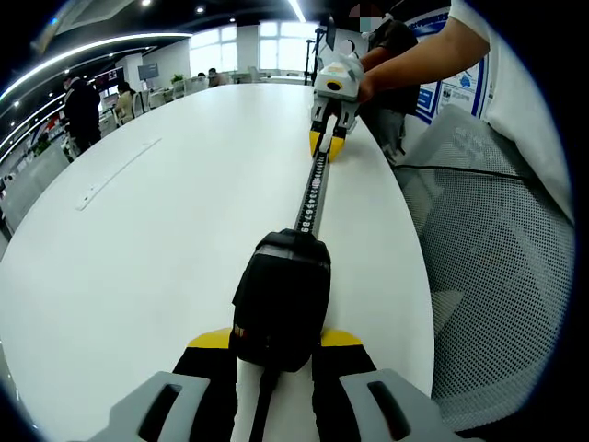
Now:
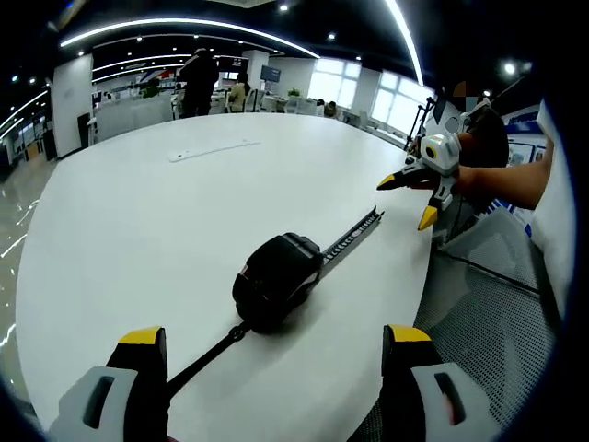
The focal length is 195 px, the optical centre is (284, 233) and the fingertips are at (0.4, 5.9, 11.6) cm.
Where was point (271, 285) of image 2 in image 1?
[292, 329]
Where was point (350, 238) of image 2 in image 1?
[313, 191]
